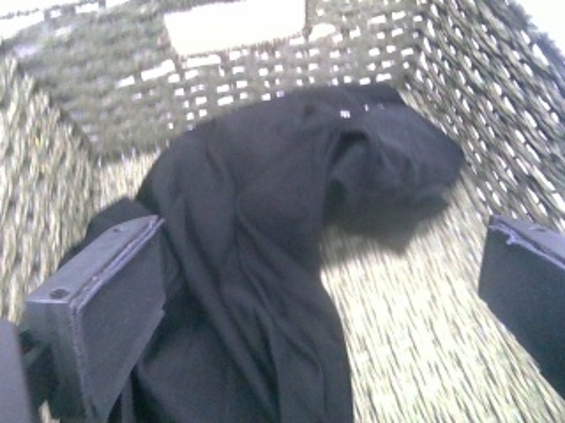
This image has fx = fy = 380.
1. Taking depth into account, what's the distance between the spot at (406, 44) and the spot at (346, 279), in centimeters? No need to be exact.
17 centimeters
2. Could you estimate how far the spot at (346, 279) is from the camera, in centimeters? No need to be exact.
23 centimeters
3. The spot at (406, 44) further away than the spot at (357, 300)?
Yes
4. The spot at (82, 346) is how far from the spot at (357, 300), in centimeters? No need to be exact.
18 centimeters
